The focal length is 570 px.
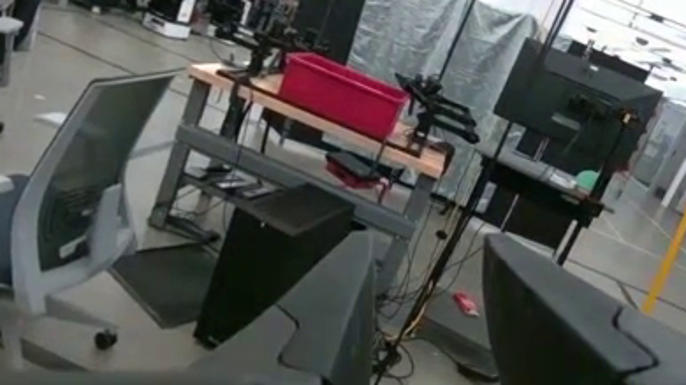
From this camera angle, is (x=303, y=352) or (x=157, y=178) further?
(x=157, y=178)

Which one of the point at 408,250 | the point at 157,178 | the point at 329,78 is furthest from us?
the point at 157,178

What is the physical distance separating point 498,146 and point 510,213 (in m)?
1.589

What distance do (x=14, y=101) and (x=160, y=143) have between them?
944 millimetres

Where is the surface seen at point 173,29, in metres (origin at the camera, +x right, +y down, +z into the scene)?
(-1.695, -1.644, 5.670)

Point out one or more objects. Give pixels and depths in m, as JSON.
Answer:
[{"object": "red bin", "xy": [340, 94], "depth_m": 2.548}]

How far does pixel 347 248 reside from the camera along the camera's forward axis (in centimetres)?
9.6

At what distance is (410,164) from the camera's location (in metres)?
2.523

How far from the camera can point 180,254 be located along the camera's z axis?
9.025ft

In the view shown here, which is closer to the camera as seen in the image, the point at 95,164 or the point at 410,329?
the point at 95,164

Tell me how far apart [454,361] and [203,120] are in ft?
5.620

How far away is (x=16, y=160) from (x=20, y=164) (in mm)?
43

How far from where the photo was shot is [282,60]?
2.897 meters

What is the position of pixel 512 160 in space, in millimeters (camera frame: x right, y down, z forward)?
(787, -147, 2584)

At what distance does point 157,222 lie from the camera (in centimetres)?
292.3

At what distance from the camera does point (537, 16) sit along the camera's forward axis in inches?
167.13

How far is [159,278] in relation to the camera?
2.482m

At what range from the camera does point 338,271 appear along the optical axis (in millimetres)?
86
